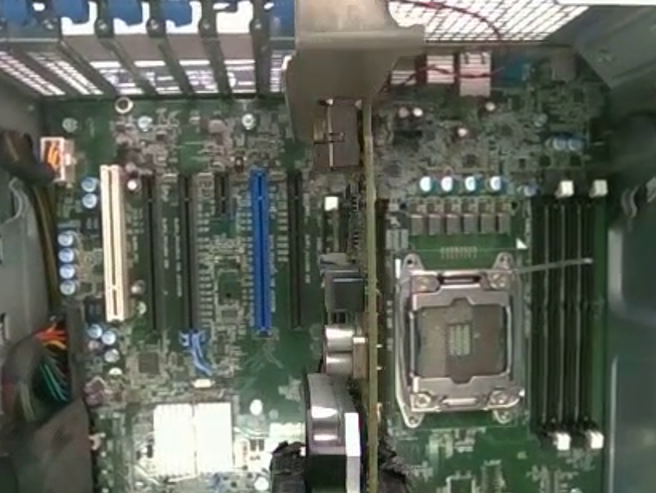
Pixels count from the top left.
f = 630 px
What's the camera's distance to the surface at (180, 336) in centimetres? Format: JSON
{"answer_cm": 35.4}

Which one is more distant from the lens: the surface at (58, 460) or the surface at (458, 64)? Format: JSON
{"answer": "surface at (458, 64)"}

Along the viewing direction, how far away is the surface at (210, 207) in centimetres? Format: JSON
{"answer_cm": 36.1}

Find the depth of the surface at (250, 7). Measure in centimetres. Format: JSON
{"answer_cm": 25.5}

